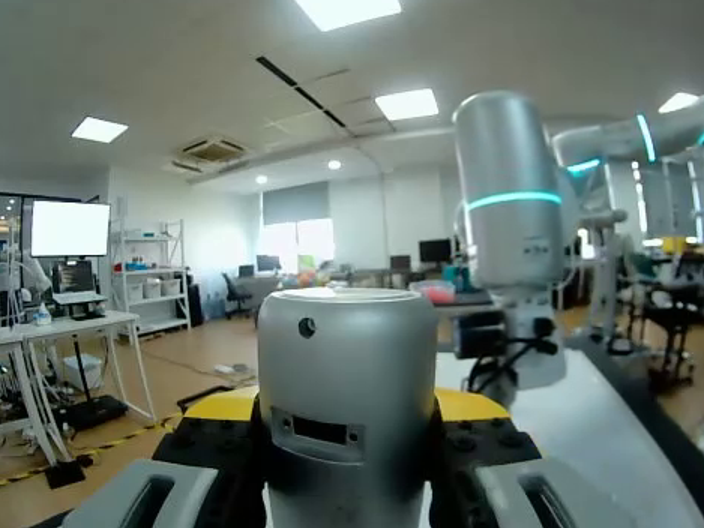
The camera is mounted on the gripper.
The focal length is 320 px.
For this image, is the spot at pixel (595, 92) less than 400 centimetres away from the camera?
yes
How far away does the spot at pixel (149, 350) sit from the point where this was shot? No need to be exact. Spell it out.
three hundred thirty centimetres
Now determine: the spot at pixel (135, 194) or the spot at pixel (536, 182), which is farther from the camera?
the spot at pixel (135, 194)
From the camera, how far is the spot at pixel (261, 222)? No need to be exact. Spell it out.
six hundred twenty-six centimetres
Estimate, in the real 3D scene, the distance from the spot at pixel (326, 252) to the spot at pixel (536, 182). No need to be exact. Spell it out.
five hundred sixty-four centimetres
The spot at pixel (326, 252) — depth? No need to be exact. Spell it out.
five hundred eighty-four centimetres
